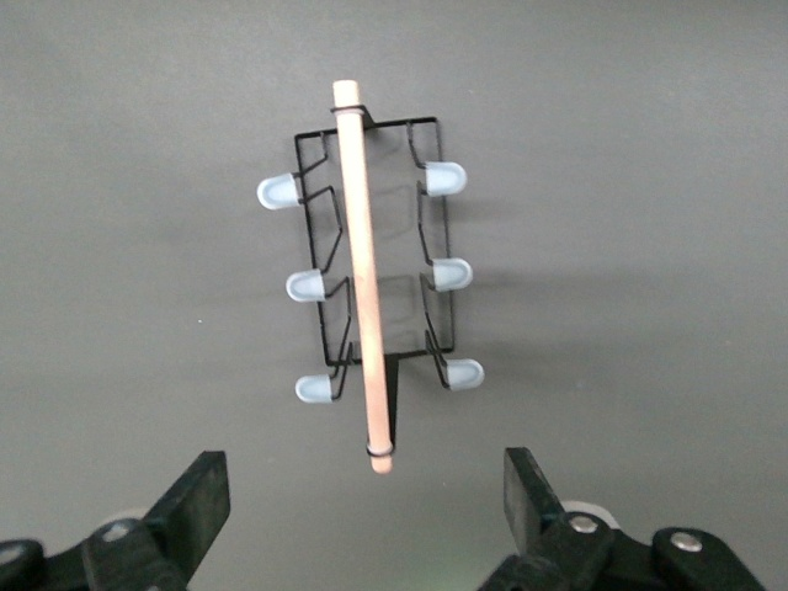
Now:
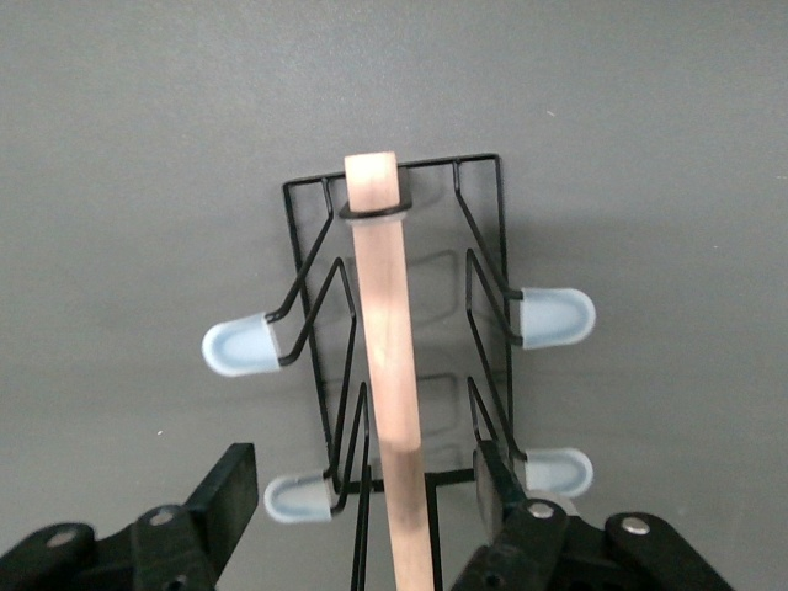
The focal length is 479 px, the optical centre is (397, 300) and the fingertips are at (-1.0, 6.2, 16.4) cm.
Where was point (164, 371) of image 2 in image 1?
[206, 273]
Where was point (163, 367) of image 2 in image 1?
[205, 270]
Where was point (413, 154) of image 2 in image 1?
[380, 117]
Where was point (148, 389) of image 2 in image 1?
[193, 287]
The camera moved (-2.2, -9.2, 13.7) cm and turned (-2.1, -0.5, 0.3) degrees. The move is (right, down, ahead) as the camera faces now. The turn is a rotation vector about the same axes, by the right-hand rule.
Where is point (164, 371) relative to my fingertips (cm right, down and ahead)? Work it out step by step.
Match in image 1: (206, 273)
Lens distortion: small
With the camera's turn undone = (206, 273) rotated by (2.1, 0.5, -0.3) degrees = (210, 256)
Shift in y = 256 - 371 = -115 px
Pixels from centre = 256 - 300 = -44 px
Depth = (focal length · move down - pixels from centre · move ahead) / shift = (479 · (-9.2) - (-44) · 13.7) / (-115) = (-4406.8 - (-602.8)) / (-115) = -3804 / (-115) = 33.1 cm
Right of the camera ≈ -16.3 cm
Down from the camera ≈ 4.9 cm
From the fingertips = (right, down, depth) - fingertips = (-16.3, 4.9, 33.1) - (-1.0, 6.2, 16.4) = (-15.3, -1.3, 16.7) cm
Between the fingers? no
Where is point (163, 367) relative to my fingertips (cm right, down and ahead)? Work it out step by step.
Match in image 1: (205, 270)
Lens distortion: small
With the camera's turn undone = (205, 270) rotated by (2.1, 0.5, -0.3) degrees = (209, 253)
Shift in y = 253 - 367 = -114 px
Pixels from centre = 253 - 300 = -47 px
Depth = (focal length · move down - pixels from centre · move ahead) / shift = (479 · (-9.2) - (-47) · 13.7) / (-114) = (-4406.8 - (-643.9)) / (-114) = -3762.9 / (-114) = 33.0 cm
Right of the camera ≈ -16.4 cm
Down from the camera ≈ 4.7 cm
From the fingertips = (right, down, depth) - fingertips = (-16.4, 4.7, 33.0) - (-1.0, 6.2, 16.4) = (-15.4, -1.5, 16.6) cm
Between the fingers? no
